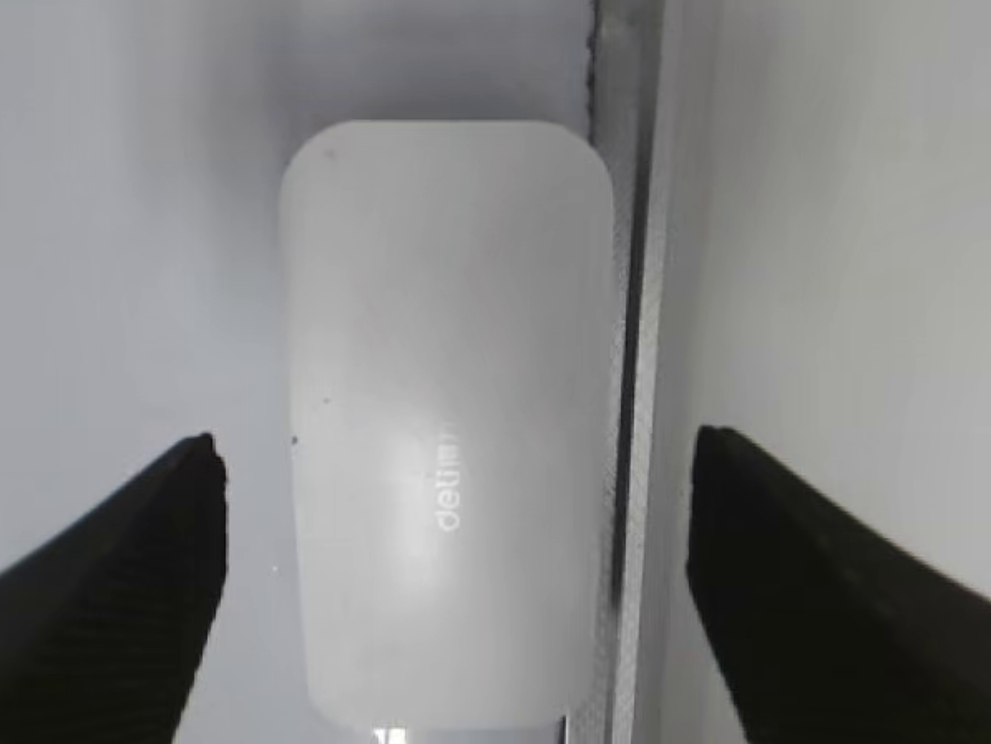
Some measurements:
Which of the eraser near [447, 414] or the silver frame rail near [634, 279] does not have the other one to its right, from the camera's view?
the silver frame rail

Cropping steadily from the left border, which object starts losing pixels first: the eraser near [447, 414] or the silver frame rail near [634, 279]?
the eraser

